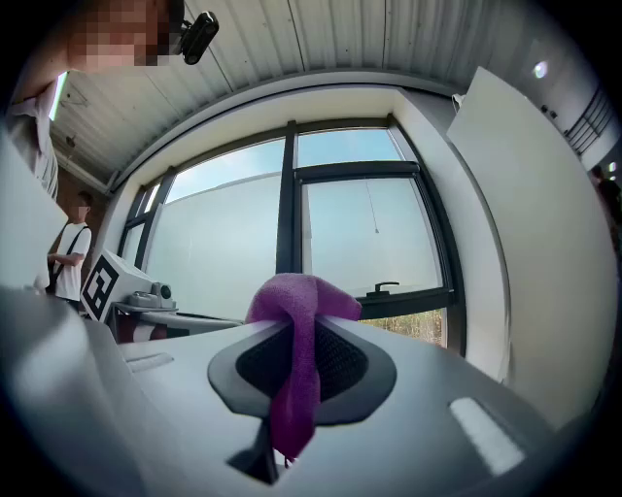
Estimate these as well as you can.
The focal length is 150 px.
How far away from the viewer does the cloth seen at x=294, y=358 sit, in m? Depth: 0.093 m.
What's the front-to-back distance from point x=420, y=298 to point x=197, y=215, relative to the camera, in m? Roughly 0.446 m.
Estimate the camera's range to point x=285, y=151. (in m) 0.936 m.
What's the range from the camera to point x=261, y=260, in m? It's about 0.815 m away.
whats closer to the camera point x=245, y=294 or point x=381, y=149 Pretty sure it's point x=245, y=294.
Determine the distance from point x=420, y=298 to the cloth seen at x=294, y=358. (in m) Roughly 0.774 m in a straight line.
